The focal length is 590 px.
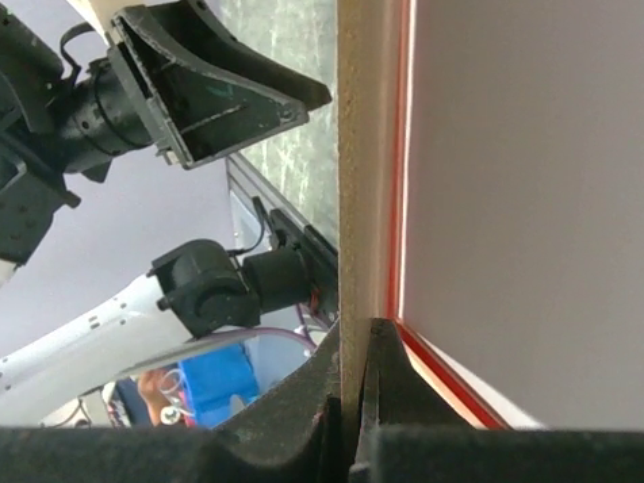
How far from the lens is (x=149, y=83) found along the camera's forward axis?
0.37 meters

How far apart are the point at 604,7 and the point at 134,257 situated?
0.76 meters

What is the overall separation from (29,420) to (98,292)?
0.34 meters

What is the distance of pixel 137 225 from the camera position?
85.7 cm

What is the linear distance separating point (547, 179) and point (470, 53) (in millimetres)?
82

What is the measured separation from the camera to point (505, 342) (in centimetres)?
33.3

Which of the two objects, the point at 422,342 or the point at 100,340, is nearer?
the point at 422,342

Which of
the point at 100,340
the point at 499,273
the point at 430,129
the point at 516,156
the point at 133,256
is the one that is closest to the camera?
the point at 516,156

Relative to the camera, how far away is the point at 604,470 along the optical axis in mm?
30

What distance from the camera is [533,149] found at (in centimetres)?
28.0

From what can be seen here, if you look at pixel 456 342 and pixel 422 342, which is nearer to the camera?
pixel 456 342

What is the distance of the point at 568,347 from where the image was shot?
285mm

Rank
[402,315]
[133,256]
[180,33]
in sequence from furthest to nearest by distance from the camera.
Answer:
[133,256]
[402,315]
[180,33]

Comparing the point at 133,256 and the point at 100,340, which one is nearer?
the point at 100,340

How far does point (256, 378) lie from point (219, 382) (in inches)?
2.47

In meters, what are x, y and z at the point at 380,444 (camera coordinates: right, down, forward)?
(0.003, 0.012, 0.033)

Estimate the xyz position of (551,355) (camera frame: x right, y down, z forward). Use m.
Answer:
(0.122, 0.060, 0.299)

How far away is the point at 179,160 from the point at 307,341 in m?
0.33

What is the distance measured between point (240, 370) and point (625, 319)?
2.886 ft

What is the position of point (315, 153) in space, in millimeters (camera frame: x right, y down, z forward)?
(-4, -83, 560)

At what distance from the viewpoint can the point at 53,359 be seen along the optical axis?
0.54 m

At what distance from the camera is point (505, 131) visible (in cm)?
29.5

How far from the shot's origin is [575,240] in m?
0.27
